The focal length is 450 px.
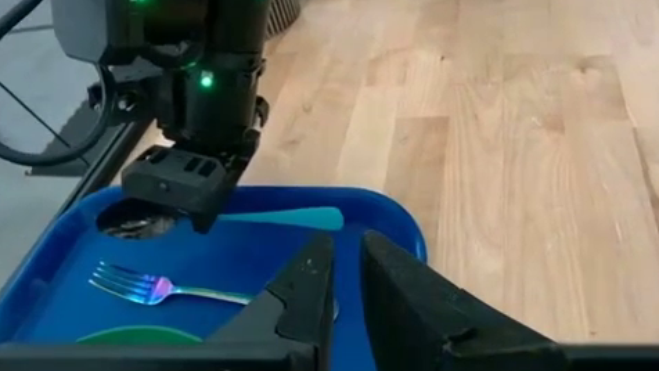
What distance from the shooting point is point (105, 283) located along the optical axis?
37.5 centimetres

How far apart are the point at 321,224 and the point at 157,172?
0.158m

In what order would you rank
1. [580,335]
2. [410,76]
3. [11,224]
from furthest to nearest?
[11,224] > [410,76] > [580,335]

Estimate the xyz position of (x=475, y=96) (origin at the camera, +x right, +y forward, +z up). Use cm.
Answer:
(14.1, 44.2, 8.7)

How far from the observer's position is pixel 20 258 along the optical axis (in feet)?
5.804

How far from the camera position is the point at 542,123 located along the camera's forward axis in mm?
400

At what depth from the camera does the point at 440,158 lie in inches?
15.78

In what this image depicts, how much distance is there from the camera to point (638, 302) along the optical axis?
0.287 meters

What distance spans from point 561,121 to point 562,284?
159 millimetres

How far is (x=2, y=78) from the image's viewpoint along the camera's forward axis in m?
3.030

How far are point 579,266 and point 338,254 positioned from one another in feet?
0.550

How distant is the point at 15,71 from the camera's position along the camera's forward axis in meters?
3.051

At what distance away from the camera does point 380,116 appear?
456 millimetres

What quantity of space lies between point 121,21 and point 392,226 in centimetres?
23.2

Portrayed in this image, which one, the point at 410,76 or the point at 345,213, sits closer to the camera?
the point at 345,213

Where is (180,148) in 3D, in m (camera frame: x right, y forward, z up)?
(-0.104, 0.308, 0.026)

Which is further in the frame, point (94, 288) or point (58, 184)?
point (58, 184)

